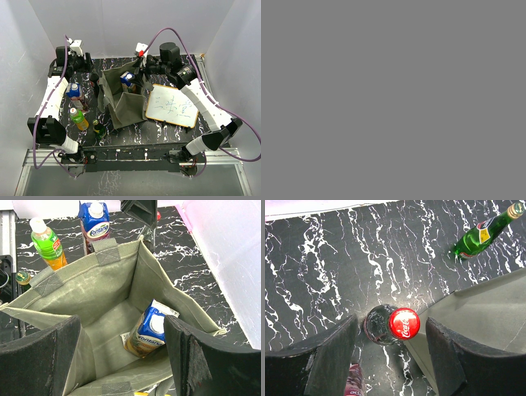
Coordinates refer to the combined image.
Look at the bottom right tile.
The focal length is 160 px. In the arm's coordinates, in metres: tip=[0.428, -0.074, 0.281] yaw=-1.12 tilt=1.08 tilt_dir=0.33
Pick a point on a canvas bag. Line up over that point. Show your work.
Canvas bag: at (485, 306)
Where the gripper would land: (390, 319)
Gap right in the picture ≈ 0.157 m
Gap up in the picture ≈ 0.026 m
Picture right, in the arm's axes = (cos(yaw), sin(yaw)) = (cos(-1.12), sin(-1.12)) = (0.436, -0.900)
Picture up, in the arm's axes = (-sin(yaw), cos(yaw)) = (0.900, 0.436)
Move = gap right · picture right + gap up · picture up = 0.157 · (0.436, -0.900) + 0.026 · (0.900, 0.436) = (0.092, -0.130) m
New position = tip + move = (0.428, -0.074) + (0.092, -0.130) = (0.520, -0.204) m
Length of the move = √(0.092² + (-0.130)²) = 0.159 m
Lined up to begin with (within 0.02 m)? 0.159 ≥ 0.02, so no
